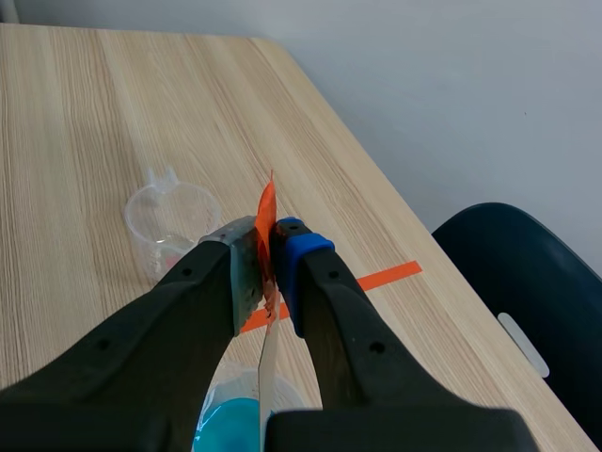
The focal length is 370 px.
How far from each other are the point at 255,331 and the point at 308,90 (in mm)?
543

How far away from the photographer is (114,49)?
68.2 cm

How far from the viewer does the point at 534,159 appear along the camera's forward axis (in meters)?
1.003

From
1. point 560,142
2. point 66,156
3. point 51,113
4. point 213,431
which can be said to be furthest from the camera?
point 560,142

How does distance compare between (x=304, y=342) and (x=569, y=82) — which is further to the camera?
(x=569, y=82)

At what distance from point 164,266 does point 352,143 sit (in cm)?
42.6

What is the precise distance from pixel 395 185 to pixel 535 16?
0.535 metres

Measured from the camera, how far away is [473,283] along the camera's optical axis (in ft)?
2.049

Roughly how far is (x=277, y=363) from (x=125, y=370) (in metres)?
0.368

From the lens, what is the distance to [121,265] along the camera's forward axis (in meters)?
0.423

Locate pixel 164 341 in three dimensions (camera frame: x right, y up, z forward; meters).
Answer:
(-0.028, -0.023, 0.071)

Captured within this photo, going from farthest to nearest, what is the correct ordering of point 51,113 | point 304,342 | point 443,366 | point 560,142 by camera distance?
point 560,142 → point 51,113 → point 443,366 → point 304,342

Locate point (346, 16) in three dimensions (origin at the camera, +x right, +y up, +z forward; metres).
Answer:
(0.090, 0.467, 0.823)

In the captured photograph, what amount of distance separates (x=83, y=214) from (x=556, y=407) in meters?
0.646

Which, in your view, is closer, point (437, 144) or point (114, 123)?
point (114, 123)

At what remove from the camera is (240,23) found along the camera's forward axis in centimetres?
86.4

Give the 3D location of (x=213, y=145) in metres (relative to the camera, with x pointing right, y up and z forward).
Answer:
(-0.149, 0.127, 0.593)

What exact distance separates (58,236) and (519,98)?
3.225ft

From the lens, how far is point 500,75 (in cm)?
85.6

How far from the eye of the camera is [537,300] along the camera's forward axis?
1.831 feet

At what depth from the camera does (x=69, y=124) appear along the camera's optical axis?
53.5cm

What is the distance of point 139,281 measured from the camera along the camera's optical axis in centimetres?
41.7

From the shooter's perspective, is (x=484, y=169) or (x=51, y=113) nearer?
(x=51, y=113)
